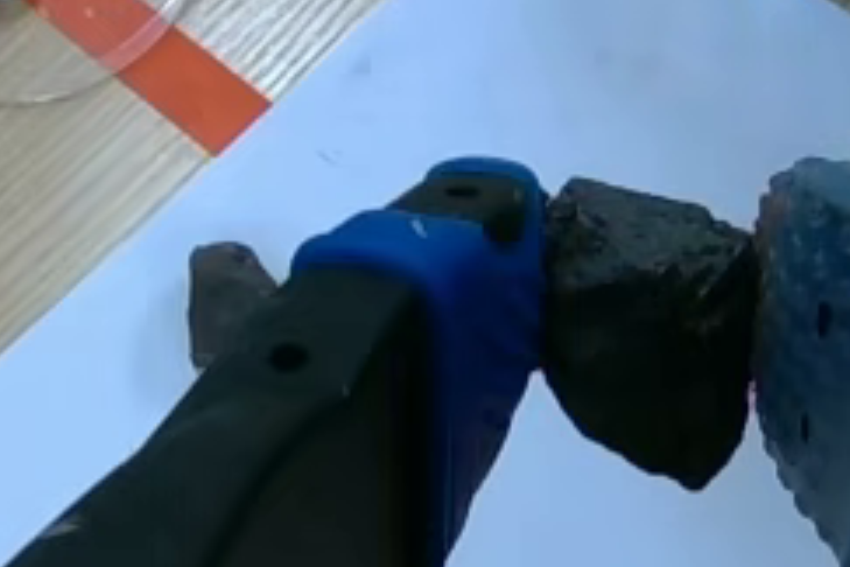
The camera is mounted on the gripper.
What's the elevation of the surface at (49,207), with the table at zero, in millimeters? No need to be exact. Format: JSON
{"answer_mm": 0}

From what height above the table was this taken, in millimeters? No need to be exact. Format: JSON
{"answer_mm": 288}

